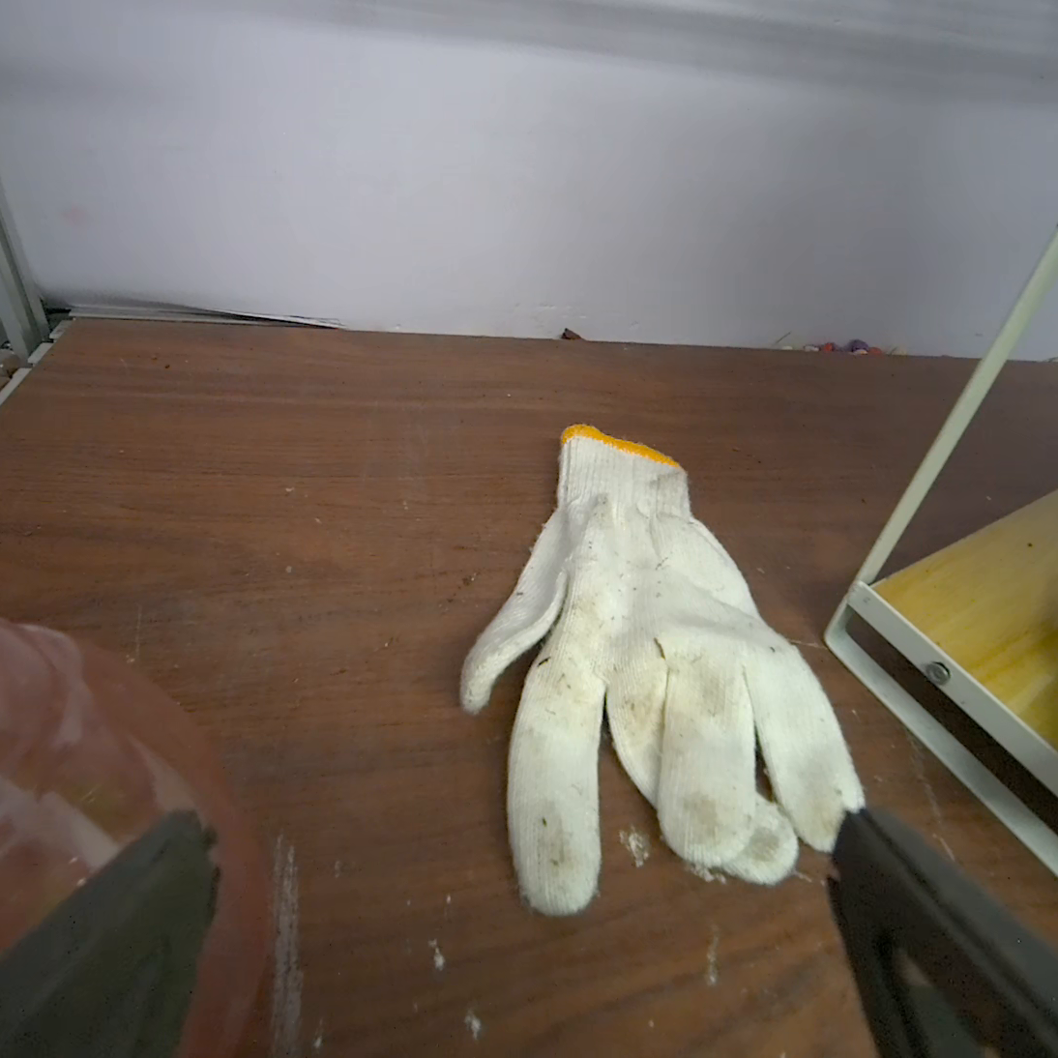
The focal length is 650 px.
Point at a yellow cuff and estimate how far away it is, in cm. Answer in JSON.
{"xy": [622, 445], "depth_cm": 32.7}
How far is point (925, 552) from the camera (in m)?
0.32
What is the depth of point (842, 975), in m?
0.18
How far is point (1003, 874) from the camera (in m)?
0.21
